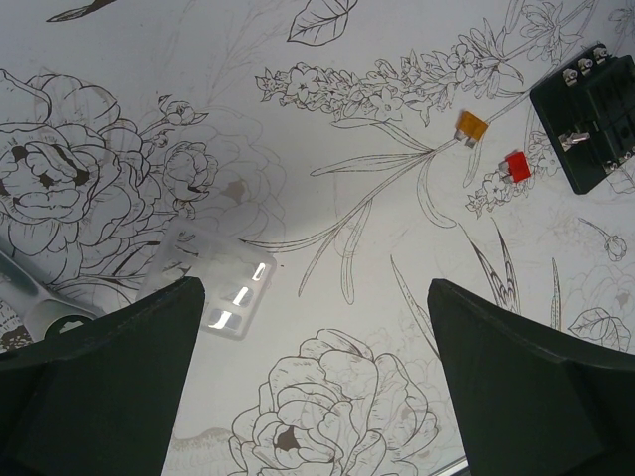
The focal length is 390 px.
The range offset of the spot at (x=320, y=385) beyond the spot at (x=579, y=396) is 179 millimeters.
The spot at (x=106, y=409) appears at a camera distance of 84 millimeters.
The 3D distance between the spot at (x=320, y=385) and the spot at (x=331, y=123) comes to 161 millimeters.
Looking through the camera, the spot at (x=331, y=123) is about 232 millimeters away.
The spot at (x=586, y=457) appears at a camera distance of 66 millimeters.
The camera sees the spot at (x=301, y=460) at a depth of 243 millimeters.
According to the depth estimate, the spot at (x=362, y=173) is 240 millimeters from the camera.
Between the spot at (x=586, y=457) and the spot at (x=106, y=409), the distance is 93 millimeters.
